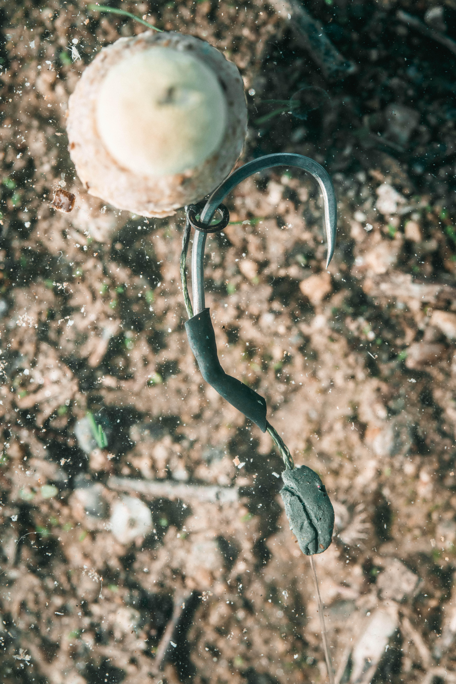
What's the overall length of the twig on ground at pixel (x=175, y=489) in centimeters?
1.3cm
how far away is the stone fragment at pixel (x=130, y=519) from the twig on ground at pixel (x=175, y=489)
In centimeters, please.
0.5cm
What depth does the camera see the stone fragment at pixel (x=130, y=519) at in centimeters?
5.2cm
What's the camera depth reading for the twig on ground at pixel (x=175, y=489) in centimeters?
5.2cm
